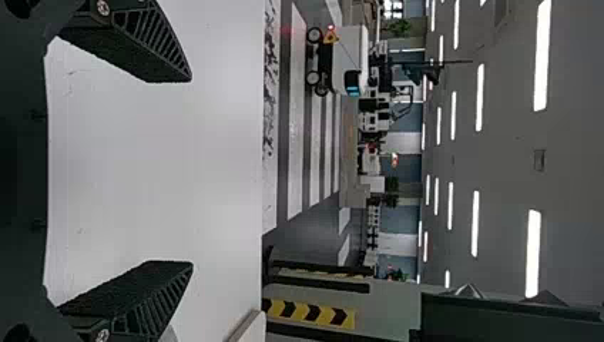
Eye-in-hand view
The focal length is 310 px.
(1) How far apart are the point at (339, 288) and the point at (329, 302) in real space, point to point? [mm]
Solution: ~259 mm
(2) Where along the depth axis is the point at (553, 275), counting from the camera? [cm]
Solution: Around 314.5 cm.
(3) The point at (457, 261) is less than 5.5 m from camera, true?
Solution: No.
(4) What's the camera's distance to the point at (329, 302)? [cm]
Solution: Maybe 234.7 cm.
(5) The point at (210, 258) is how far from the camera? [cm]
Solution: 44.3 cm or so.
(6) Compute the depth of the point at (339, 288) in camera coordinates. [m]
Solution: Approximately 2.169 m.
